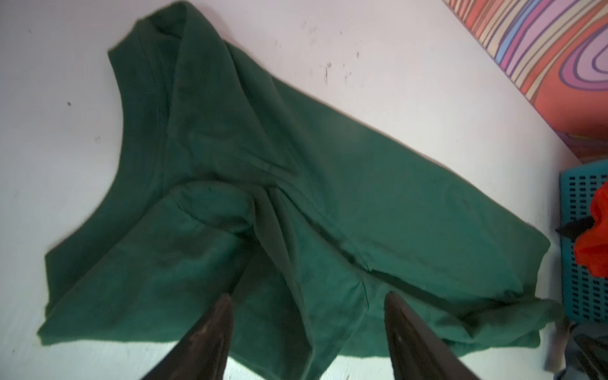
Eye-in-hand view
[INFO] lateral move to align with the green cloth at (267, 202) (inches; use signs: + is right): -1
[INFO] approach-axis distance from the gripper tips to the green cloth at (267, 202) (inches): 4
